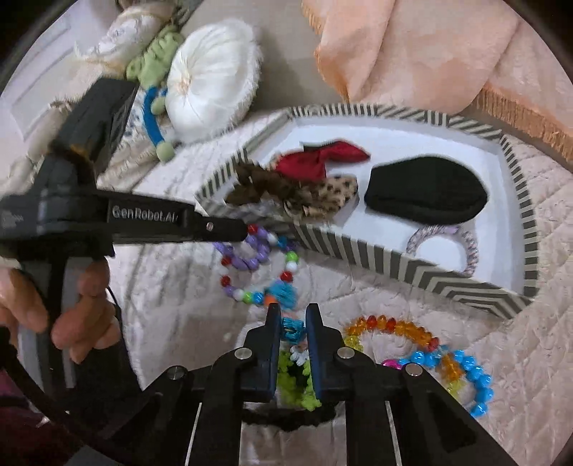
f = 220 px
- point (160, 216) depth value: 9.1 cm
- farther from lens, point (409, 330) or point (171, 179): point (171, 179)
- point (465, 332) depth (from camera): 10.4 cm
